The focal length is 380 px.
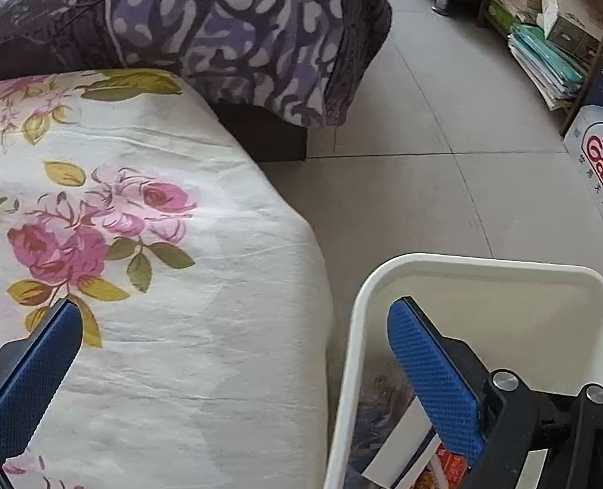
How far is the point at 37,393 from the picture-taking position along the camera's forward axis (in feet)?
0.231

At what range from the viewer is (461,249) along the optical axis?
54.8 centimetres

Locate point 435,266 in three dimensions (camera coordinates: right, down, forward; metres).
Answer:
(0.086, 0.015, 0.231)

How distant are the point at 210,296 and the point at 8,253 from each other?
0.535 ft

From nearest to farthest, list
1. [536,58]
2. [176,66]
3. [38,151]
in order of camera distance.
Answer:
[38,151] → [176,66] → [536,58]

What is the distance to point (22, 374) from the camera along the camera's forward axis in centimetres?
6.6

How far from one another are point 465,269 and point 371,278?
66 mm

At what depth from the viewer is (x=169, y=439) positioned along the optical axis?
6.88 inches

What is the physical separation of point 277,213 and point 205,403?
13.2 cm

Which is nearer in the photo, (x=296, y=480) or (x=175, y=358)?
(x=296, y=480)

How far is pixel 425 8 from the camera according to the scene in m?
0.966

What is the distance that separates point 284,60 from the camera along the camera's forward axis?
37.2cm

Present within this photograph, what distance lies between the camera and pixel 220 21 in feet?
1.159

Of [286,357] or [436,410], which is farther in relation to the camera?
[286,357]

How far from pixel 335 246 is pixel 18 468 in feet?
1.532

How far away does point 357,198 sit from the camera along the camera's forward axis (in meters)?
0.587

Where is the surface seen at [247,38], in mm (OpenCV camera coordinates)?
(-53, -222, 363)

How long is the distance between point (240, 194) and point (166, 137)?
0.096 meters

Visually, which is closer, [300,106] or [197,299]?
[197,299]

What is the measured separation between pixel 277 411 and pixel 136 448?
80 mm

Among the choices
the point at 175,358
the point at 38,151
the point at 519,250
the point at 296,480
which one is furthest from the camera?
the point at 519,250

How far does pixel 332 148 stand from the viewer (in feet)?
2.097

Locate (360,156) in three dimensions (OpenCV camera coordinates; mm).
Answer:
(104, -148, 632)
